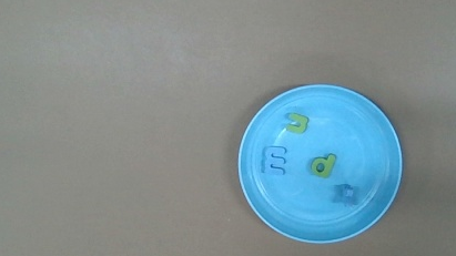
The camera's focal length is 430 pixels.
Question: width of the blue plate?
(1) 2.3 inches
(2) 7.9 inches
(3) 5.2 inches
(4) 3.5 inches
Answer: 2

